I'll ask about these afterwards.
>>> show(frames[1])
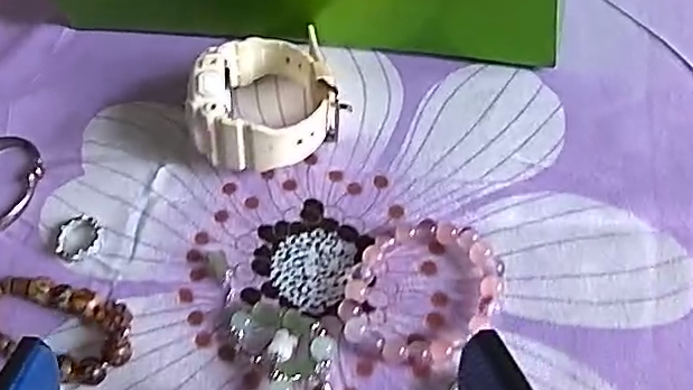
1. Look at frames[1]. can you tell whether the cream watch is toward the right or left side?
left
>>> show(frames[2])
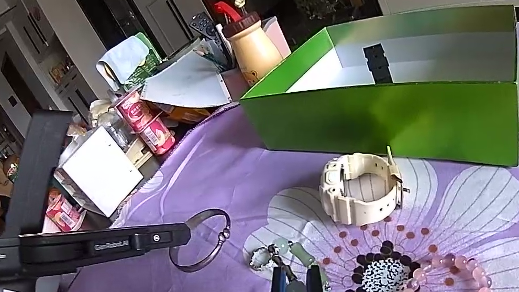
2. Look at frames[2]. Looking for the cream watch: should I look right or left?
right
